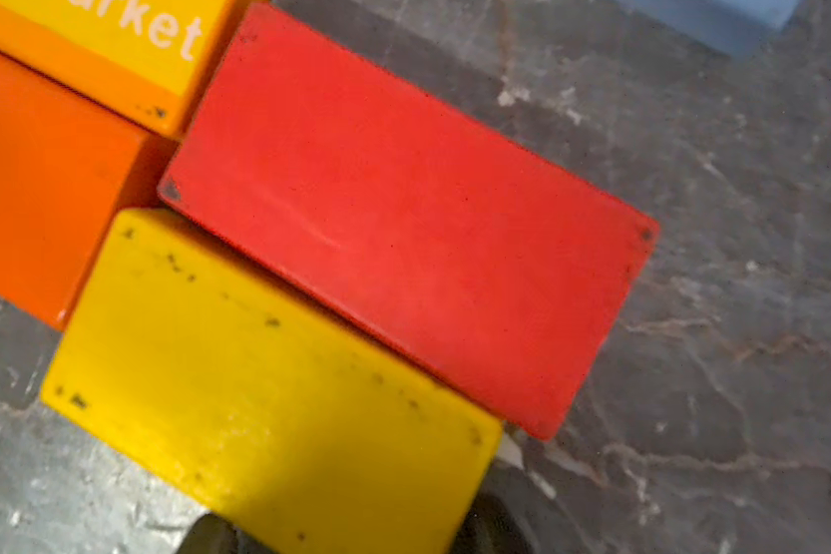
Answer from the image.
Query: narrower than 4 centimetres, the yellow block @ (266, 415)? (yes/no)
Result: yes
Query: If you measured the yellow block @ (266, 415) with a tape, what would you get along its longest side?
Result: approx. 5.9 centimetres
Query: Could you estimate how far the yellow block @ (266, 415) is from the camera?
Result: approx. 9.0 centimetres
